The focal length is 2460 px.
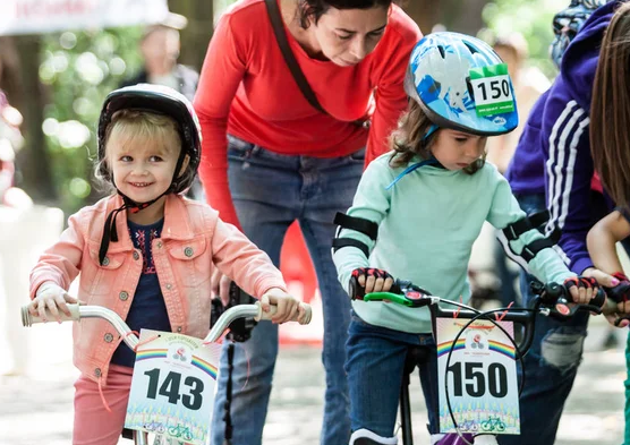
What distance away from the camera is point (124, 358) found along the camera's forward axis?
8.32 meters

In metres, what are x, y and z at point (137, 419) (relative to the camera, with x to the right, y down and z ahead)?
(-0.54, 0.59, 7.41)

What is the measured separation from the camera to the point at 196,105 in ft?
31.7

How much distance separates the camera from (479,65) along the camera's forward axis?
27.2 ft

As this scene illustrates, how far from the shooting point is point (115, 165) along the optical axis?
8398mm

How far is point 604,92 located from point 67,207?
40433 mm

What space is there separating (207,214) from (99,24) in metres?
17.8

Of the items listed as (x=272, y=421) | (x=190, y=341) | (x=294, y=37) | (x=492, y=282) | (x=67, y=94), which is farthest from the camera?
(x=67, y=94)

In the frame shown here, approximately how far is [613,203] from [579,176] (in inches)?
11.7

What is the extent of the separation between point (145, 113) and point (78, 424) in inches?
43.8

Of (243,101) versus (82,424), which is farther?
(243,101)

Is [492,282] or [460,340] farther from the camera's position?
[492,282]

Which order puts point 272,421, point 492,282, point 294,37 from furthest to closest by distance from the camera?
point 492,282 > point 272,421 > point 294,37

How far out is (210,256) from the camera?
8.55 metres

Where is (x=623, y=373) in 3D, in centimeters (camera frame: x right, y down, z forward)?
(228, 111, 1814)

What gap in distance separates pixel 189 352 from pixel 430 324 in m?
1.30

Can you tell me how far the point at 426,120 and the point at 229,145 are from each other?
1.89m

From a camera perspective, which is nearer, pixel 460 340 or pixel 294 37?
pixel 460 340

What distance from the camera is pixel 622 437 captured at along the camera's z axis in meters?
14.2

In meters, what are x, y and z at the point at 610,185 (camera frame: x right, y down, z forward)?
(1.07, -0.14, 8.95)

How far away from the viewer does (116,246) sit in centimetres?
834

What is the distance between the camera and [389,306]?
27.9 ft

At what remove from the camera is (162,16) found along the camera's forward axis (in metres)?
24.7
